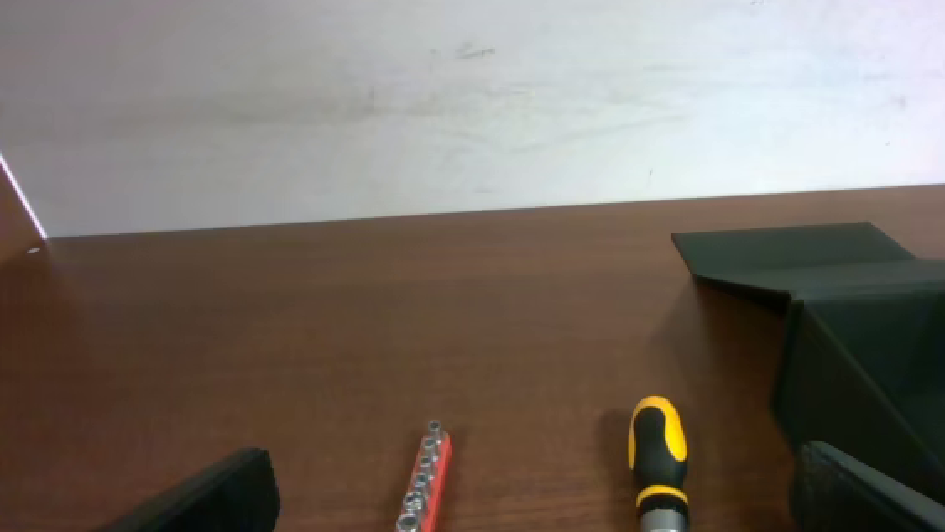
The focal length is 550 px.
**Question:** I need the approach-axis distance from the fingertips to the socket strip. Measure in cm.
**Answer:** 10.5

**Question:** For alignment with the socket strip, how should the TCP move across and up or down in its own frame? Measure in cm.
**Answer:** 5.7 left, then 14.4 down

**Question:** With respect to the gripper, is the screwdriver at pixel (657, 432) located on the left or on the right?
**Answer:** right

**Question:** Determine the axial distance between the fingertips and the screwdriver. Measure in cm.
**Answer:** 15.3

